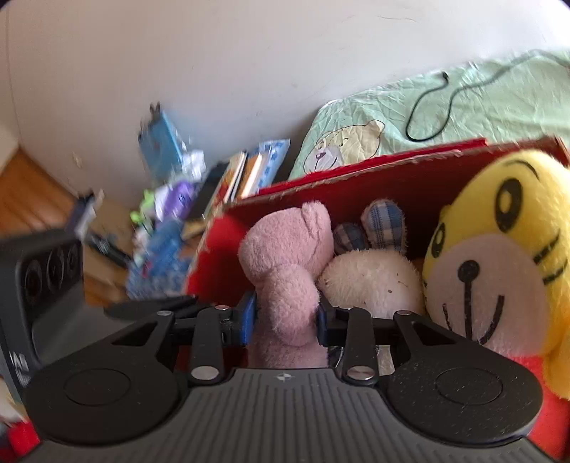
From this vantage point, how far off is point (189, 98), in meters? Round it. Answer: Estimated at 0.66 meters.
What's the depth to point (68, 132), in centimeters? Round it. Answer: That's 98 centimeters.
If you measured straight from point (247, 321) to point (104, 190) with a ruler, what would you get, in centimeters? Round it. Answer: About 183 centimeters.
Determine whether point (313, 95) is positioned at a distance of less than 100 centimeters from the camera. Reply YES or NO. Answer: YES.
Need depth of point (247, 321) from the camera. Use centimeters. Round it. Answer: 11 centimeters from the camera.
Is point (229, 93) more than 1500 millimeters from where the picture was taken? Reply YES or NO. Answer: NO.
